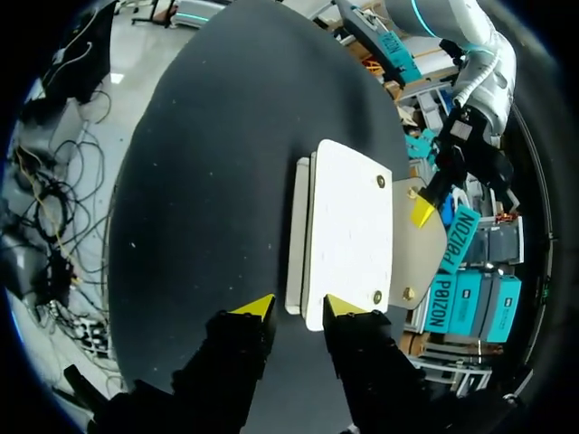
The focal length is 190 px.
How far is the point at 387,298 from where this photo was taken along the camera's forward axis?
228 mm

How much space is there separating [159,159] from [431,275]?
0.331m

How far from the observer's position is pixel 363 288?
0.681 ft

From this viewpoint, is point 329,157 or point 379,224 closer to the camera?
point 329,157

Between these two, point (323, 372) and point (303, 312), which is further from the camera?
point (323, 372)

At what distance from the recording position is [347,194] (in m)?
0.206

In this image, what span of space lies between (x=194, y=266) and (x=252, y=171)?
115mm

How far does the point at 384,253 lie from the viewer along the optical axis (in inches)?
9.00

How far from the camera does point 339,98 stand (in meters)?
0.328

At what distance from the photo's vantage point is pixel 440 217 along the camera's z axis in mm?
203

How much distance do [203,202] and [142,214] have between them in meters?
0.061

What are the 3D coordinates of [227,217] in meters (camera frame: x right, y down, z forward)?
(-0.071, -0.007, 0.179)

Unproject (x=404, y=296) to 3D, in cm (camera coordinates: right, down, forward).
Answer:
(14.4, 9.8, 22.0)

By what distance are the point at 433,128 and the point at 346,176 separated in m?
3.223

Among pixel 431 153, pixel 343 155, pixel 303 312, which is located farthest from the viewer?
pixel 431 153

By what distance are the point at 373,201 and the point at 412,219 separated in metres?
0.068

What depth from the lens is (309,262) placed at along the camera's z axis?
0.182m

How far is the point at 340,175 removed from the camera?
0.204m

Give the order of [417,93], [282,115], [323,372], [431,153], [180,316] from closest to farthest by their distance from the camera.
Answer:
1. [180,316]
2. [282,115]
3. [323,372]
4. [431,153]
5. [417,93]

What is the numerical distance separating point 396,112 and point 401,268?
0.670m

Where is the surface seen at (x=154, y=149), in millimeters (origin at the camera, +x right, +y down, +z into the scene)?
(-135, -70, 130)

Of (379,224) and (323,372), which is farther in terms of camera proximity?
(323,372)

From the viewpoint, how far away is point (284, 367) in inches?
8.11
